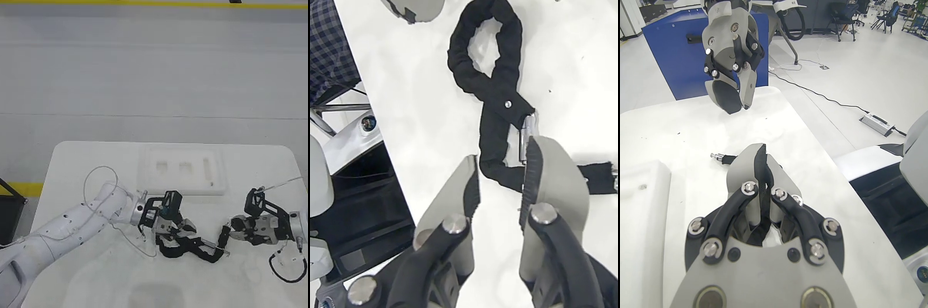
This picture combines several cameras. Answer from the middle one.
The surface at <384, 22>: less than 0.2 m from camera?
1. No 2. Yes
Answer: 1
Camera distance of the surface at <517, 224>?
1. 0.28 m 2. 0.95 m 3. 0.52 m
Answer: 1
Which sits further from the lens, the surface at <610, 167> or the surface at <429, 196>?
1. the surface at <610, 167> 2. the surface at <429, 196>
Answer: 2
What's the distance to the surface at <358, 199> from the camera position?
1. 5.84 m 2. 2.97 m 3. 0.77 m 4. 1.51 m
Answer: 3
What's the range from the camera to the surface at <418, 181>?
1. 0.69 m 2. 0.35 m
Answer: 2
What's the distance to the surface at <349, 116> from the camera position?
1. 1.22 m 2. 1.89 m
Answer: 1
